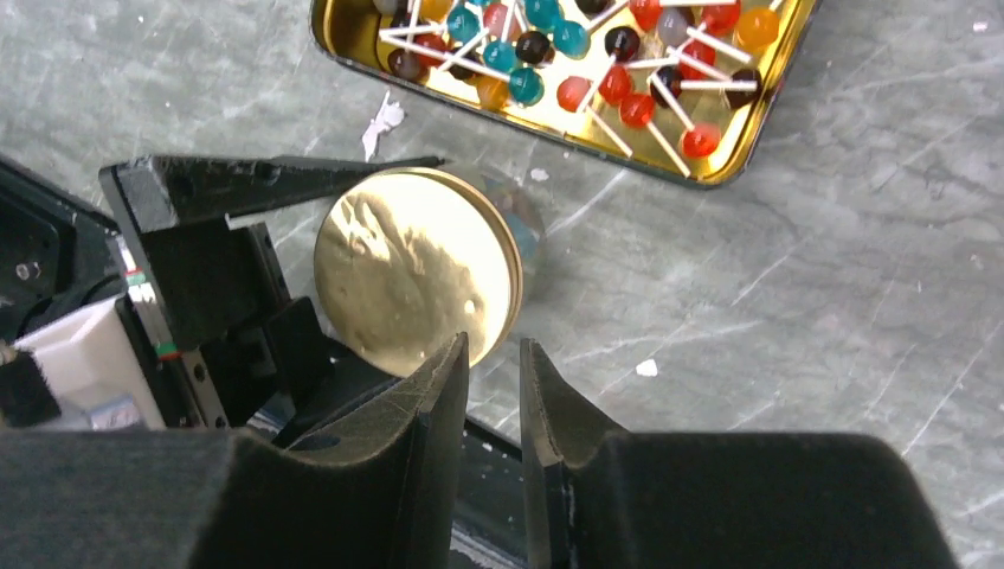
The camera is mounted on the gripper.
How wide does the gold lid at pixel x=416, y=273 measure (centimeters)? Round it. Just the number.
8

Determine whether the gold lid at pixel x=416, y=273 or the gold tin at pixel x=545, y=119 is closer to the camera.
gold lid

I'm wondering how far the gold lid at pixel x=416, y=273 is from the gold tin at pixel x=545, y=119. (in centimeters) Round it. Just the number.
9

